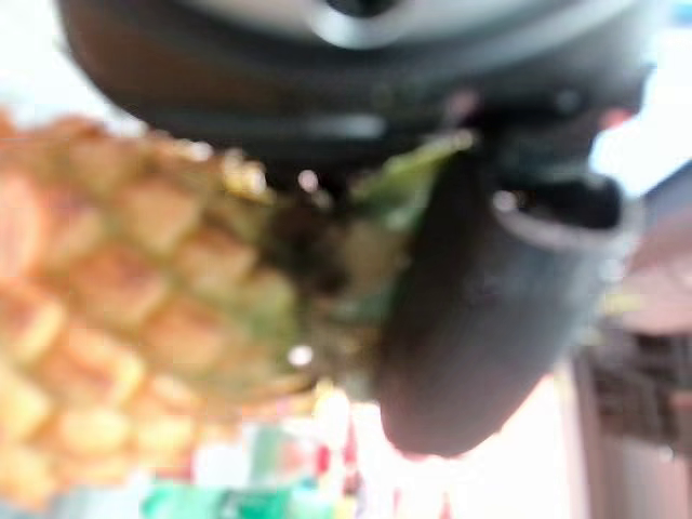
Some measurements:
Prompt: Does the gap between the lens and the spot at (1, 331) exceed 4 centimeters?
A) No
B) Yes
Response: B) Yes

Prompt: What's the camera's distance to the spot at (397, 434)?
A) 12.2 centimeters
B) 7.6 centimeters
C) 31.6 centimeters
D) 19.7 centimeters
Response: B) 7.6 centimeters

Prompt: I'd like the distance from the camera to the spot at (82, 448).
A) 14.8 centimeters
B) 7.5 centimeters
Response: B) 7.5 centimeters

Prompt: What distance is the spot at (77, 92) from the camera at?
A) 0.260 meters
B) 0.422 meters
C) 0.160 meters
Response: A) 0.260 meters

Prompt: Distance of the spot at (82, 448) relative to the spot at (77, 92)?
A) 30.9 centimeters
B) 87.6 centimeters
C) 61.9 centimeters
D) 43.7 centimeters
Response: A) 30.9 centimeters

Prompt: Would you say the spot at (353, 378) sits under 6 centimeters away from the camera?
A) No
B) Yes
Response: A) No

